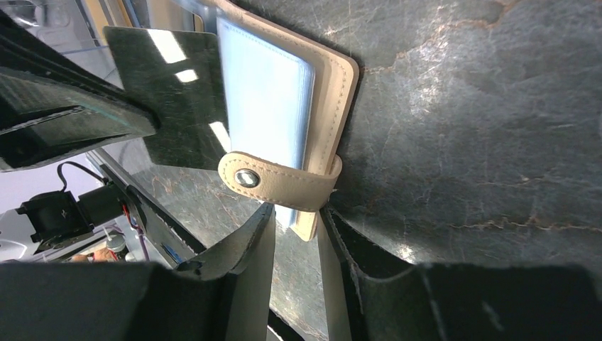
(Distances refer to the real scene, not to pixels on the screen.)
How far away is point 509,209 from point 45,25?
64.5 cm

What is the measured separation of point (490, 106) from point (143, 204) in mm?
507

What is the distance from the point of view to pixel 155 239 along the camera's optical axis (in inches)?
20.19

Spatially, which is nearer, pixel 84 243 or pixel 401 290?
pixel 401 290

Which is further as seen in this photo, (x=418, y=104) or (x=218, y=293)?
(x=418, y=104)

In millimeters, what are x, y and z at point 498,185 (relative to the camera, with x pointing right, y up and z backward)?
(58, -4, -89)

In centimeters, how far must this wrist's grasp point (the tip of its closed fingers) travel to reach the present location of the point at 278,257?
7.8

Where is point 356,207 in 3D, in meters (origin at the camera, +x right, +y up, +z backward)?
(0.025, -0.016, -0.136)

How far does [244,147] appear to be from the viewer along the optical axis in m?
0.167

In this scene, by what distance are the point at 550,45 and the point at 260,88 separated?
0.101 metres

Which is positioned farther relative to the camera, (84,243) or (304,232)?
(84,243)

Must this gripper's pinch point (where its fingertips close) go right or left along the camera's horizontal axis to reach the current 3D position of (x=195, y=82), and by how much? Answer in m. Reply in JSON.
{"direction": "left", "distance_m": 0.054}

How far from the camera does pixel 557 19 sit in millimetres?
66

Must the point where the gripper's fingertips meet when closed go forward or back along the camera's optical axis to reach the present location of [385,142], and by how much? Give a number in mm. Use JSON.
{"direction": "back", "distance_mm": 39}

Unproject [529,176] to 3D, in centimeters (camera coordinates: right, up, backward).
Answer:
(6.2, -0.1, -8.2)

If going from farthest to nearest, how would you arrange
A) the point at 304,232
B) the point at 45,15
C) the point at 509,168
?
1. the point at 45,15
2. the point at 304,232
3. the point at 509,168

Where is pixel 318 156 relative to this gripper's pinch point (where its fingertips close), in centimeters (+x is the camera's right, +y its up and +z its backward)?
(0.9, 2.3, 2.0)

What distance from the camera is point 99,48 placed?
32.3 centimetres

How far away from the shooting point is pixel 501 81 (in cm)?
7.8

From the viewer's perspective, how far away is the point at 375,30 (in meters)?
0.096

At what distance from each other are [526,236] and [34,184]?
929mm

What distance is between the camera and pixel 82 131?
0.554 feet

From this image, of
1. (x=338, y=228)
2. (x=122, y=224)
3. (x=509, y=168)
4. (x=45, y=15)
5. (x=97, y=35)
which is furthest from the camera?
(x=122, y=224)

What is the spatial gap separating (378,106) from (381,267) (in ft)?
0.191

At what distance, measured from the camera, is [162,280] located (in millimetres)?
35

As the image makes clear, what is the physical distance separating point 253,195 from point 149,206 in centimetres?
39.8

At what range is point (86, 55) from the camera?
0.374m
